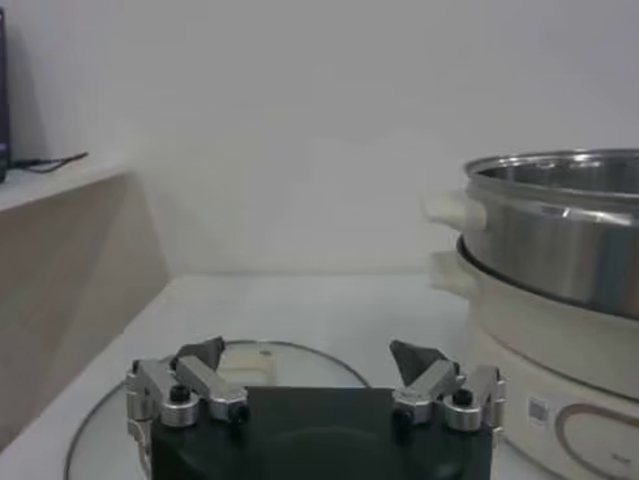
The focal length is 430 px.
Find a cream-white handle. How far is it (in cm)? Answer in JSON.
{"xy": [454, 210], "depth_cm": 34.3}
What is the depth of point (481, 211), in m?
0.330
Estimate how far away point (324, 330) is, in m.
0.573
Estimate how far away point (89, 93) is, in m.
0.741
